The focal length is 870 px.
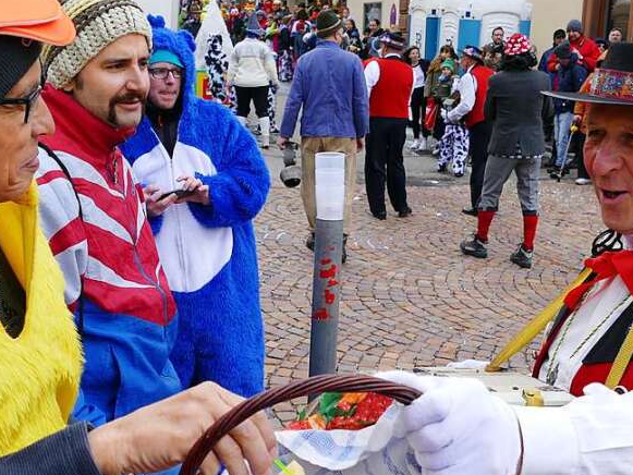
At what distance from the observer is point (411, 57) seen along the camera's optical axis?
1435cm

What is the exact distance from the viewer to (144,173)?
3343 millimetres

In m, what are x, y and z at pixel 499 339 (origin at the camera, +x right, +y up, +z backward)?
(1.24, -0.70, -5.97)

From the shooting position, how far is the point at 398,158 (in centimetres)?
938

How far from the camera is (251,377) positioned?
3.35 m

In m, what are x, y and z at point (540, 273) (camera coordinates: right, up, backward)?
(1.91, -0.32, -7.55)

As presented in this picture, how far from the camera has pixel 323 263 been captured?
3.74 m

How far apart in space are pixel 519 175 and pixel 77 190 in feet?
20.0

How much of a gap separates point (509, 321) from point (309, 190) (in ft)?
8.45

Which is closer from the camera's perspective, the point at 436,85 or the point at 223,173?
the point at 223,173

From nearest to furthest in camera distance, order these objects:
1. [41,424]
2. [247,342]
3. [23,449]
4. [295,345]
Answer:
[23,449] < [41,424] < [247,342] < [295,345]

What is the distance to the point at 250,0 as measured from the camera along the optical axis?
4487cm

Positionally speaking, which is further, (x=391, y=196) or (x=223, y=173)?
(x=391, y=196)

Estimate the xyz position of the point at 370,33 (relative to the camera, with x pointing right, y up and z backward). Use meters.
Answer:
(1.20, 4.59, -19.87)

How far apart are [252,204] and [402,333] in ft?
9.17

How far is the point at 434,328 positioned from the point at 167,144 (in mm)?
3151

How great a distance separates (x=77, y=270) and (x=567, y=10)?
14763mm

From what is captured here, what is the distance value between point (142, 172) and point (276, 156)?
31.4 ft

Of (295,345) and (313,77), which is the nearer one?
(295,345)

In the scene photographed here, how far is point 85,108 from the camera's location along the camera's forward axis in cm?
273

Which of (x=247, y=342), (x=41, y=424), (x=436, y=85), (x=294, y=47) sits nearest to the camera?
(x=41, y=424)

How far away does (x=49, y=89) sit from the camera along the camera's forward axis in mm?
2780

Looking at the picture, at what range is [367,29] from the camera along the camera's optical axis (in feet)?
78.0
